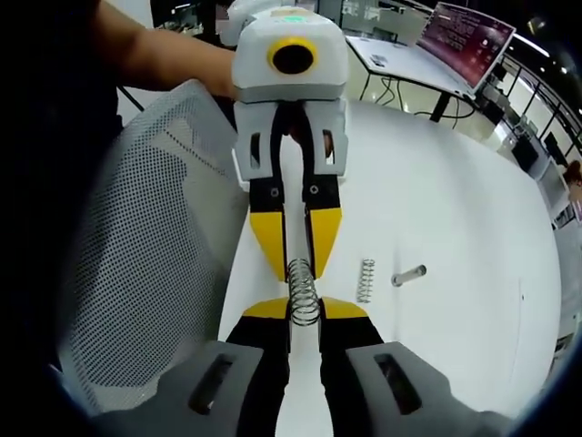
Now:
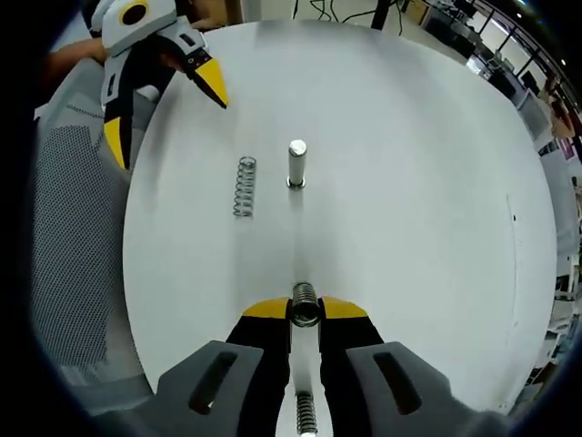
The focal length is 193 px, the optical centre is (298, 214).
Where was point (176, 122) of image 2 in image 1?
[295, 200]
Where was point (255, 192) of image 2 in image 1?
[371, 287]
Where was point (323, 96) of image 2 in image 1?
[414, 209]
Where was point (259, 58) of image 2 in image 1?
[362, 152]
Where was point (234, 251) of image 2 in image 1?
hidden
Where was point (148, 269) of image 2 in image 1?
hidden
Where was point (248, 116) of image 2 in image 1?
[364, 218]
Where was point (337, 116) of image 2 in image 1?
[423, 230]
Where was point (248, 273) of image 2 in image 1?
hidden
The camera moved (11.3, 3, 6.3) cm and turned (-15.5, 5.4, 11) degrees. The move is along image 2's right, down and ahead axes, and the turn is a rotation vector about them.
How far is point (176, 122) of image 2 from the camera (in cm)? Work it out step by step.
Match in image 1: (295, 200)
Lens distortion: too large to triangulate
Estimated depth ≈ 18.5 cm
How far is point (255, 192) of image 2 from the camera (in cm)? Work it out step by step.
Match in image 1: (371, 287)
Lens distortion: too large to triangulate
Estimated depth ≈ 16.4 cm
